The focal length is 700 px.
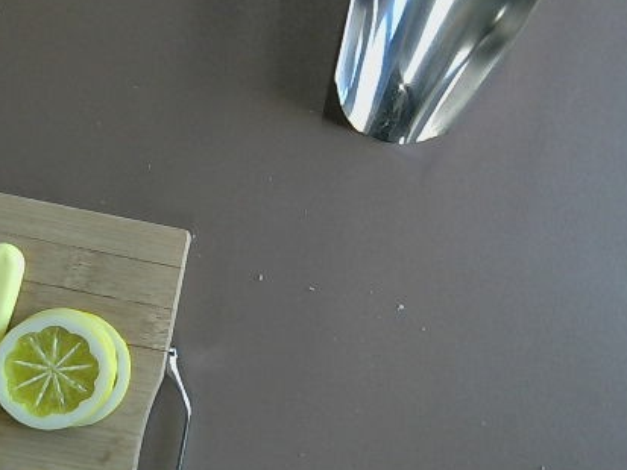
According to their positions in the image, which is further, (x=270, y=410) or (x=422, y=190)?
(x=422, y=190)

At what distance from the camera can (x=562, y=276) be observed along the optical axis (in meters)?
0.415

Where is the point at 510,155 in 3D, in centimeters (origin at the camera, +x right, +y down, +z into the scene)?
(11.3, -4.6, 41.6)

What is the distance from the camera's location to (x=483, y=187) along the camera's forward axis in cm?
41.2

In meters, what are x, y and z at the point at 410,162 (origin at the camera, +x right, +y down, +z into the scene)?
(0.055, -0.041, 0.407)

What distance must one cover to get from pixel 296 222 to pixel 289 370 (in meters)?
0.083

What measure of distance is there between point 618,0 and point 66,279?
356 mm

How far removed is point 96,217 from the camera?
0.360m

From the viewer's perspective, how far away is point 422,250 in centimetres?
40.3

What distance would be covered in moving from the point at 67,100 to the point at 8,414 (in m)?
0.170

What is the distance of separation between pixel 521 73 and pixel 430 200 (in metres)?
0.093

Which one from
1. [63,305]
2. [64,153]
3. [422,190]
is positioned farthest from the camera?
[422,190]

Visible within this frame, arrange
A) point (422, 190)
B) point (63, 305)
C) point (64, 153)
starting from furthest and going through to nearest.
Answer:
1. point (422, 190)
2. point (64, 153)
3. point (63, 305)

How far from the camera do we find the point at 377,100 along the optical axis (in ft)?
1.275

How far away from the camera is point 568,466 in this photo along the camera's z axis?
0.405m

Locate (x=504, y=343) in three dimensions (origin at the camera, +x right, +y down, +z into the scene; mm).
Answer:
(108, 62, 406)

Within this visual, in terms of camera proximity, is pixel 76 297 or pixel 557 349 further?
pixel 557 349

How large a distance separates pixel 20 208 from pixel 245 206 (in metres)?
0.119

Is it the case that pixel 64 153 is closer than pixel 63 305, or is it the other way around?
pixel 63 305

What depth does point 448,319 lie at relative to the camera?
402 millimetres

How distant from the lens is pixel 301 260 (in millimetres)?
392

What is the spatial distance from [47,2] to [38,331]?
7.17 inches

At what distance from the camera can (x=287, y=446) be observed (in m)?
0.381
